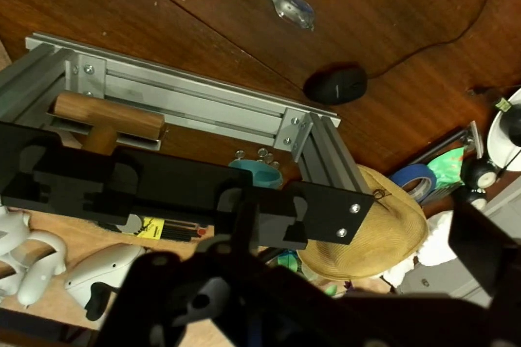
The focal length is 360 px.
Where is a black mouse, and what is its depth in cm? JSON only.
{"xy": [335, 85], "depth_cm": 59.2}
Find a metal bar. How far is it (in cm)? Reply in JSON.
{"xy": [348, 163], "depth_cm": 48.5}
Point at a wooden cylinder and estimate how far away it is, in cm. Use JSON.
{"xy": [93, 111], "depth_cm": 41.5}
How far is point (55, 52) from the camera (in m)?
0.47
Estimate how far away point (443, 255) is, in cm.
84.1
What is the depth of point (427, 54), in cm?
62.0
